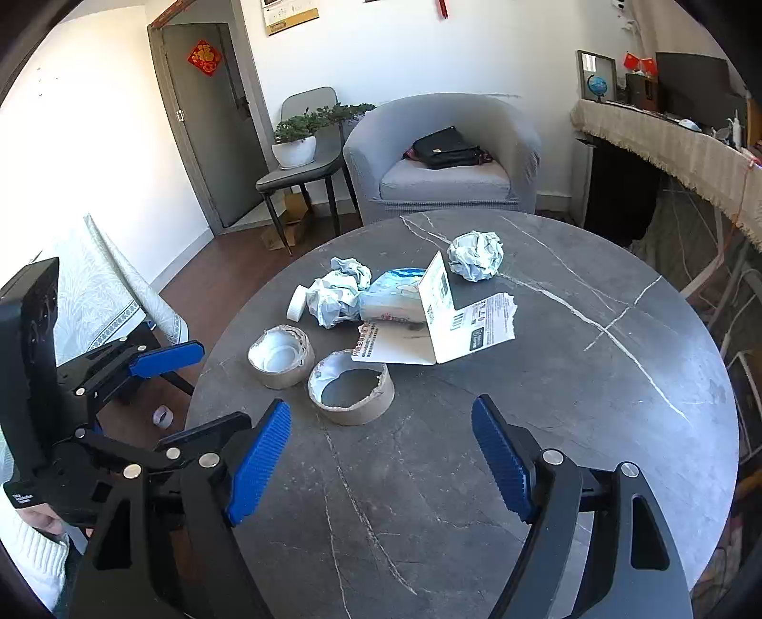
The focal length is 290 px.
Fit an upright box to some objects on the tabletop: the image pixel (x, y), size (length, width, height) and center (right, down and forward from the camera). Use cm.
1. brown cardboard ring: [371, 407]; [4.5, 3.4, 1.6]; [-1.4, 5.5, 17.4] cm
2. white cardboard piece: [449, 334]; [10.3, 5.9, 5.0]; [3.7, 0.8, 18.8] cm

